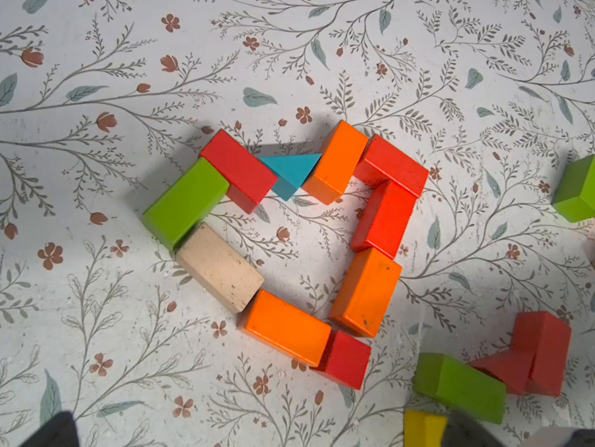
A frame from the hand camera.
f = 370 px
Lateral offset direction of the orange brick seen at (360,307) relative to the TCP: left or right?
I'm going with right.
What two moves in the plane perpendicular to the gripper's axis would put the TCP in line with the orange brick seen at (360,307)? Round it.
The gripper should go 8 cm right and 10 cm down.
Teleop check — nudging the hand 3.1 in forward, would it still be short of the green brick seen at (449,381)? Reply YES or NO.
YES
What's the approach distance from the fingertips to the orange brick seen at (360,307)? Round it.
16 cm.
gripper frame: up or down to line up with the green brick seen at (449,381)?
To aim directly at the green brick seen at (449,381), the end effector must shift, in its own frame, down.
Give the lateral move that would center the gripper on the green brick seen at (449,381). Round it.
15 cm right, more or less.
